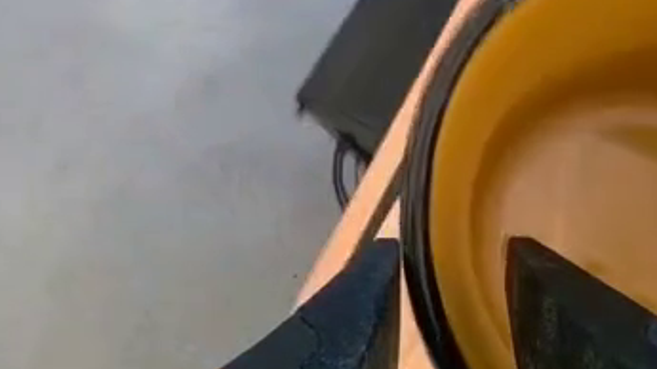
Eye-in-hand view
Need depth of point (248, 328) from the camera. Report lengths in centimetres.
122.7 centimetres.
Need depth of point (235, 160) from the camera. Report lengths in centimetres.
128.8 centimetres.
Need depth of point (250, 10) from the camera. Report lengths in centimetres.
133.6 centimetres.
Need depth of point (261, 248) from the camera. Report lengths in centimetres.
124.6 centimetres.
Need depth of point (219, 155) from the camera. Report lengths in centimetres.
129.6 centimetres.
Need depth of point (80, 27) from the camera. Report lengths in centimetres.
141.5 centimetres.
